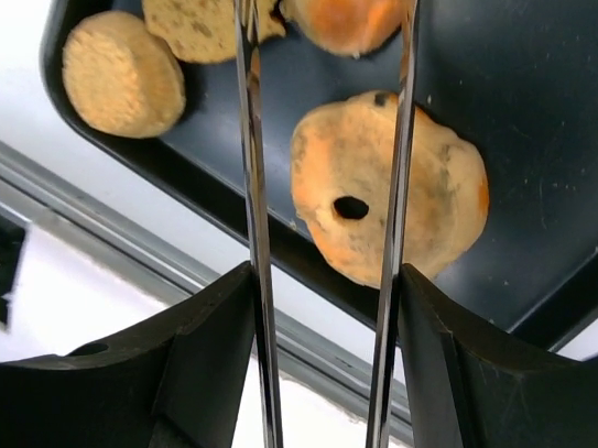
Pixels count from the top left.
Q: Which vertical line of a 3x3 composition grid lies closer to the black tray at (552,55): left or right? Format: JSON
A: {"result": "right"}
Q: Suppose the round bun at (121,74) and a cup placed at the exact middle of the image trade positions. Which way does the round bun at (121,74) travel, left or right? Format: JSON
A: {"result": "right"}
